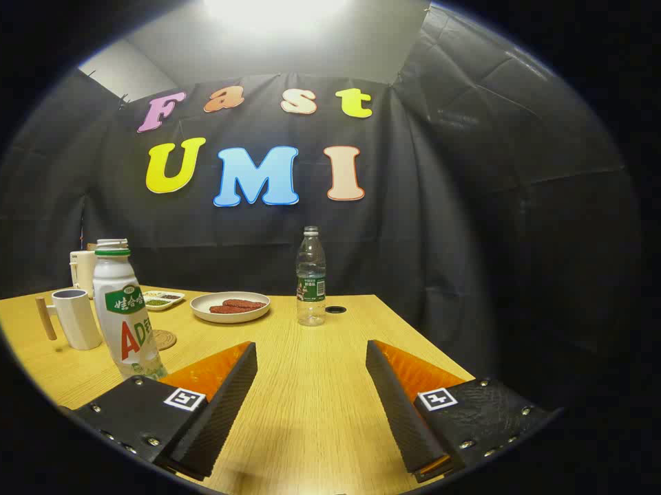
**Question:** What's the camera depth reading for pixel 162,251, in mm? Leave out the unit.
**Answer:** 775

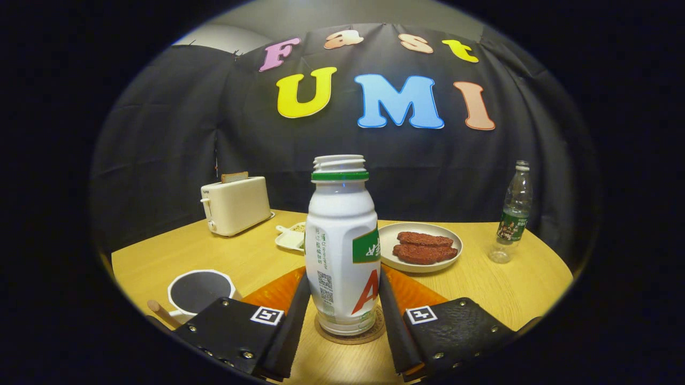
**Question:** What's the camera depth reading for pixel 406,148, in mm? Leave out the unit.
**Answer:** 624

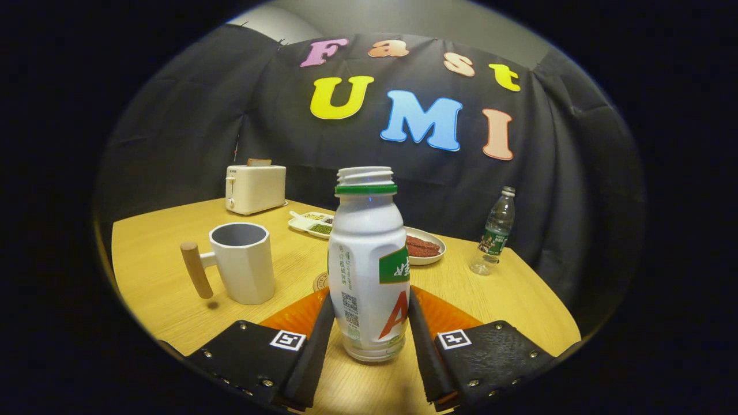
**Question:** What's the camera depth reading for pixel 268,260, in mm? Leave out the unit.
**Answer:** 186

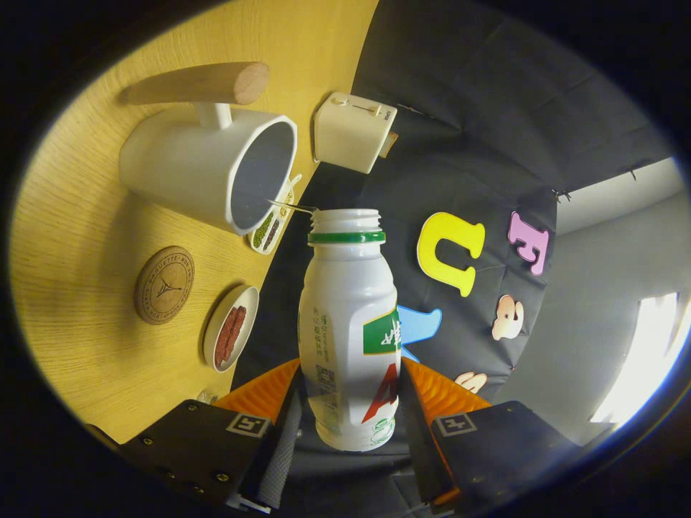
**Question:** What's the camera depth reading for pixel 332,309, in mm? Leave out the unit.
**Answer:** 96

